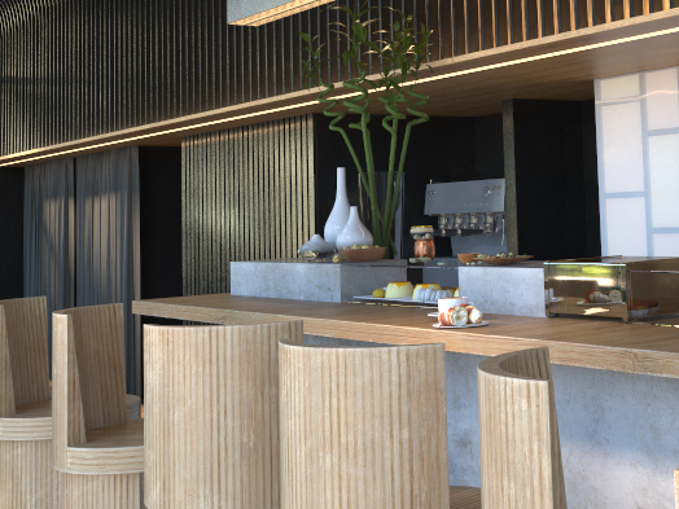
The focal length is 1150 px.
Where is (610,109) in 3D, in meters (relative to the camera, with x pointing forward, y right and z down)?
(5.56, 1.33, -0.70)

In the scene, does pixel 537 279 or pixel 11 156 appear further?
pixel 11 156

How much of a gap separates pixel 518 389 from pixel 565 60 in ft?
10.7

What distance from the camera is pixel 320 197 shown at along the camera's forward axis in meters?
7.18

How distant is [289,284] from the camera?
16.5ft

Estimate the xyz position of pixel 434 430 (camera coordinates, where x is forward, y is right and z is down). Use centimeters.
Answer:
(242, 20, 36)

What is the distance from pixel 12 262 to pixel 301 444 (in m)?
10.4

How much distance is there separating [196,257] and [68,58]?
6.94 ft

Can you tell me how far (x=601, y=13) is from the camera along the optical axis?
163 inches

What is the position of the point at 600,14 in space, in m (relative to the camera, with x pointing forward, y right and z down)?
(4.14, 0.96, -0.88)

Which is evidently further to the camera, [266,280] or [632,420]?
[266,280]

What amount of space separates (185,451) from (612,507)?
3.92 feet

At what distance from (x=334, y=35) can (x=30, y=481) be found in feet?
8.39

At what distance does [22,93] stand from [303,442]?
871cm

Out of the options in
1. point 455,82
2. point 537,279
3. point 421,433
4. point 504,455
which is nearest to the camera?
point 504,455

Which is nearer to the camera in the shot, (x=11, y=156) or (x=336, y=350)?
(x=336, y=350)

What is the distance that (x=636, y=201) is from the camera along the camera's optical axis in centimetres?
544

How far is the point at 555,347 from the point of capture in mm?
2912

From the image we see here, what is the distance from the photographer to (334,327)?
3.89 m

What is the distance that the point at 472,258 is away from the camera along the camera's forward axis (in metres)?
3.95

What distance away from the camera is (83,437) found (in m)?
3.90

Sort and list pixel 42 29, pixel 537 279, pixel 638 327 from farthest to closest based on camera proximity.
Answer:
pixel 42 29
pixel 537 279
pixel 638 327

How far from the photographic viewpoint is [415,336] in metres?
3.47
